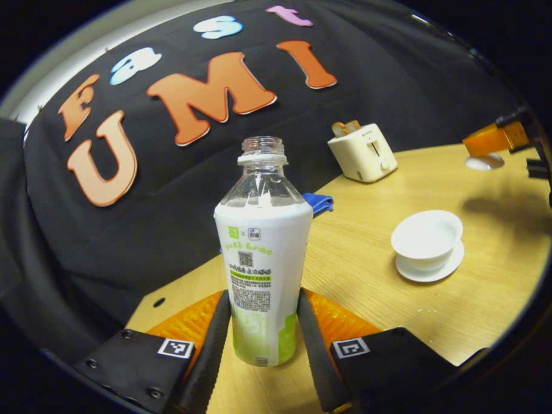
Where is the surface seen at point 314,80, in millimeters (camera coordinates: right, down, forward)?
(141, -488, 526)

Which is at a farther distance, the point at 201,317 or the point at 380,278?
the point at 380,278

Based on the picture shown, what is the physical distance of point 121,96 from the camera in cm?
40.7

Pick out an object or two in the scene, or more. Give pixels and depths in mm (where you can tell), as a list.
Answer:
- counter (482, 303)
- cup (426, 237)
- bottle (263, 255): 100 mm
- lid (483, 163)

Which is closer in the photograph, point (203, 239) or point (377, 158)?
point (377, 158)

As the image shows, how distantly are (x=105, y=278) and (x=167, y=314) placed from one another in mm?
350

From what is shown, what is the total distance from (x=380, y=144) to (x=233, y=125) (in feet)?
1.43

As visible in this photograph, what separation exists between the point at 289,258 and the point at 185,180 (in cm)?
54.1

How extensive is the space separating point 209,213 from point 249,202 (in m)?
0.53

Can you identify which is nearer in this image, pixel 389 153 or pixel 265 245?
pixel 265 245

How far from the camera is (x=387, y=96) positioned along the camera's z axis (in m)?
0.56

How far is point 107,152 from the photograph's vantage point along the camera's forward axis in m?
0.43

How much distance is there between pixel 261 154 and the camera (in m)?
0.11

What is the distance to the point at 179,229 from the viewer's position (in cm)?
55.7

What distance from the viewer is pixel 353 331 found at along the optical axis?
3.16 inches

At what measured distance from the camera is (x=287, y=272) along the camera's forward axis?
0.11 m

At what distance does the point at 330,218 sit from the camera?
0.47 metres

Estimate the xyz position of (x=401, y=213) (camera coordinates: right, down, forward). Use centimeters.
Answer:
(24.4, 1.3, 32.3)
